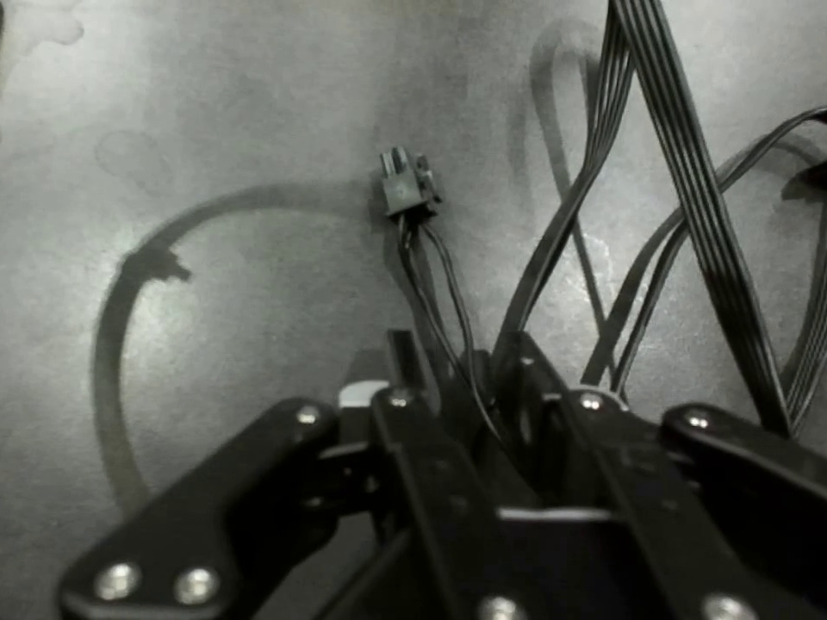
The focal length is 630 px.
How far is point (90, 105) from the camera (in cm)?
20.9
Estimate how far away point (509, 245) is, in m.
0.20
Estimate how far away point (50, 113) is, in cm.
21.0
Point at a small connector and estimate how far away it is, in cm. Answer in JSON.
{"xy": [413, 195], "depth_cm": 19.0}
